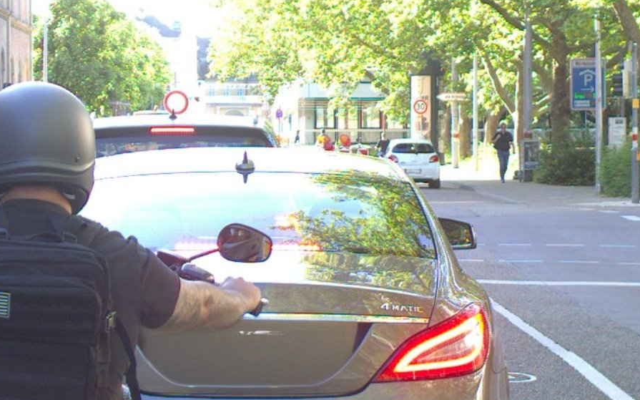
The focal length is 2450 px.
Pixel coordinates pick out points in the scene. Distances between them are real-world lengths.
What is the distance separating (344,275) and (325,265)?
174mm

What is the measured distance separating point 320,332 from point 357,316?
138mm

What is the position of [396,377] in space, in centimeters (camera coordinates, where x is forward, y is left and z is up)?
(800, -25, -57)

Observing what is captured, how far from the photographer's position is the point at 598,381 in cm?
1508

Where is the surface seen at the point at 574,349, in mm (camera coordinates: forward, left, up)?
(17161, -1773, -1035)

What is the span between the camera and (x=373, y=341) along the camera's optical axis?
8.06 m

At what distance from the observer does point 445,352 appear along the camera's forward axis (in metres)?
8.07

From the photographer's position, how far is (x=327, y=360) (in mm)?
7998

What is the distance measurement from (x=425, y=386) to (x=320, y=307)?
1.42 ft

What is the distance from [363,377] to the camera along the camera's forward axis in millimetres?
7916

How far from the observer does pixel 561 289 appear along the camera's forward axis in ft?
78.3

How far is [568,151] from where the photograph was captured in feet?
235

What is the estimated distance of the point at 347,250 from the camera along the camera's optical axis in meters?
8.48

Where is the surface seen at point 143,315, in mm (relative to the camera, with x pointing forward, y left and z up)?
(4985, 360, -234)

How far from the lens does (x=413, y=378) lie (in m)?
8.00
